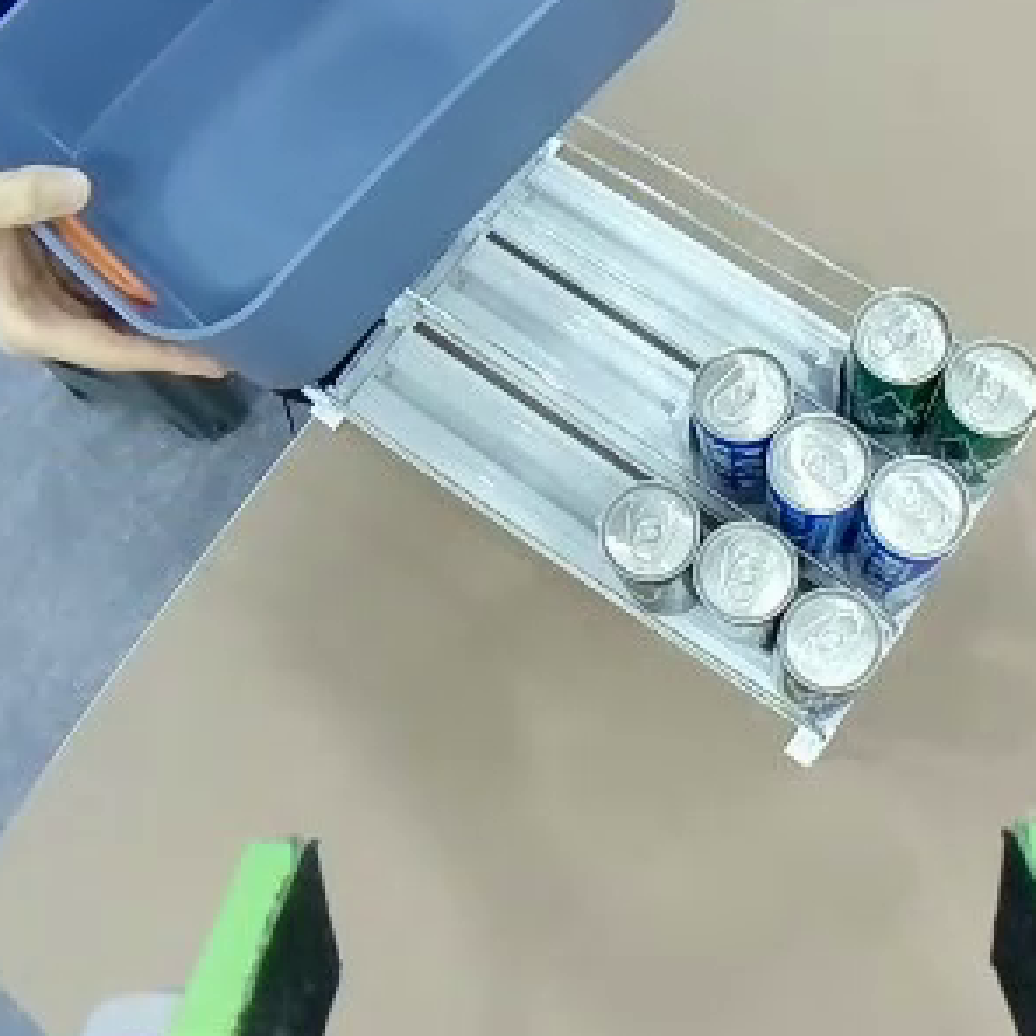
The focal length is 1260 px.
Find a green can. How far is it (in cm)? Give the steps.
Location: (897, 344)
Opposite edges: (847, 354), (939, 374)
Apparent size = sqrt((939 - 847)**2 + (374 - 354)**2) = 94 px
Actual size ~ 4.7 cm
Distance = focal length * actual size / apparent size = 1260 * 4.7 / 94 = 63.0 cm
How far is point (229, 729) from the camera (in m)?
0.74
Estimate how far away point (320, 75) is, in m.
0.56
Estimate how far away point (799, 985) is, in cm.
67.8
